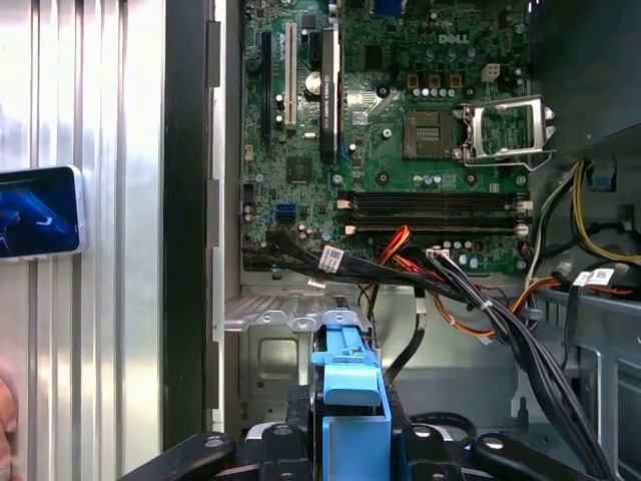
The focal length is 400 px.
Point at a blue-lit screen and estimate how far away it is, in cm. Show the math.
Location: (40, 212)
Edge pixels: (37, 169), (43, 255)
Size in pixels = sqrt((43 - 37)**2 + (255 - 169)**2) = 86 px
True size ~ 7.6 cm
Distance from the camera = focal length * true size / size in pixels = 400 * 7.6 / 86 = 35.3 cm
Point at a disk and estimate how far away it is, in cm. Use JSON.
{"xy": [351, 422], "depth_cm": 11.7}
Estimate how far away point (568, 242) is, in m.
0.35
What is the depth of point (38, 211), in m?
0.35
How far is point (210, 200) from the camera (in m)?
0.19
